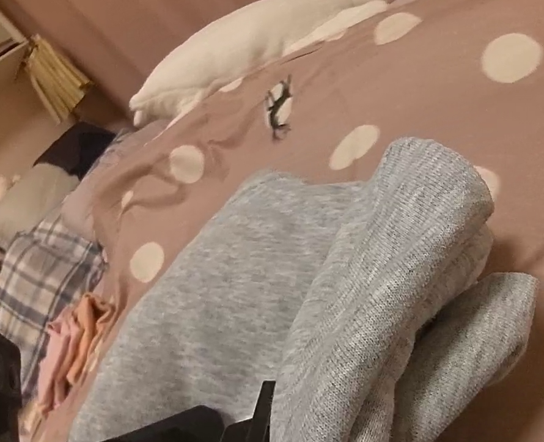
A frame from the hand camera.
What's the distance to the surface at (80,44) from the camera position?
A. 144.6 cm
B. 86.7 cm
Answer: A
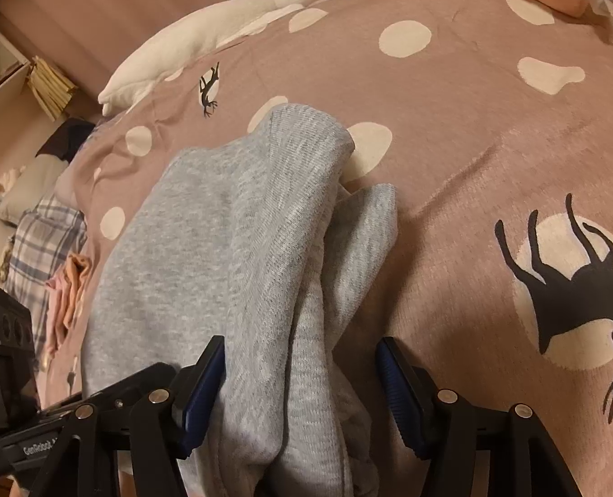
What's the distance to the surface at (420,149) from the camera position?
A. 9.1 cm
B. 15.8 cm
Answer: B
